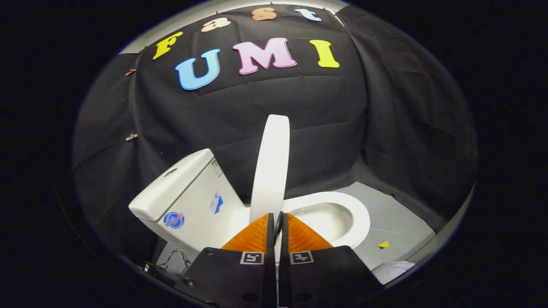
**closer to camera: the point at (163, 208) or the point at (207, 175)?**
point at (163, 208)

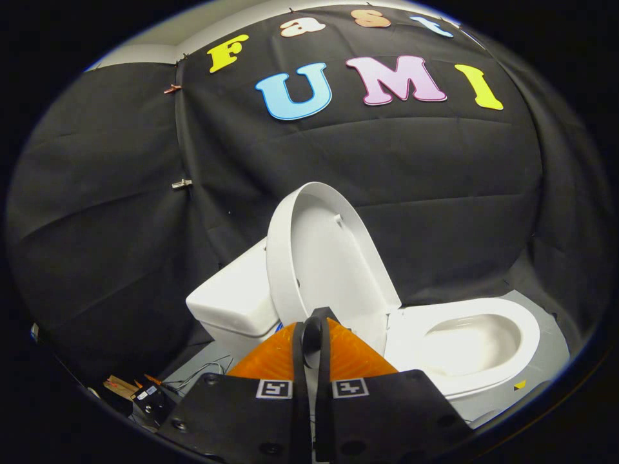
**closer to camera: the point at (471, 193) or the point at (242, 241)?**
point at (471, 193)

